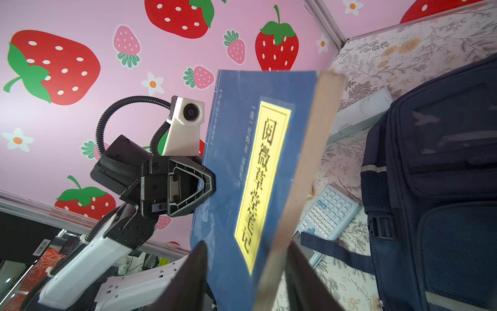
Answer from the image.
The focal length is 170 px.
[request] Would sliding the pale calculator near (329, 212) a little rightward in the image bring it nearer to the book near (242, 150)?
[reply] no
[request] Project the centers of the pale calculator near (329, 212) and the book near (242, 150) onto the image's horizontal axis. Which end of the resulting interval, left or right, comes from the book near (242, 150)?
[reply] left
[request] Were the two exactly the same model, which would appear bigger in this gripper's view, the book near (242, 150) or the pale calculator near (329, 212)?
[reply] the book
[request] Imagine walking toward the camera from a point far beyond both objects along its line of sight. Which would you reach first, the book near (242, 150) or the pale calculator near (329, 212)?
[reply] the pale calculator
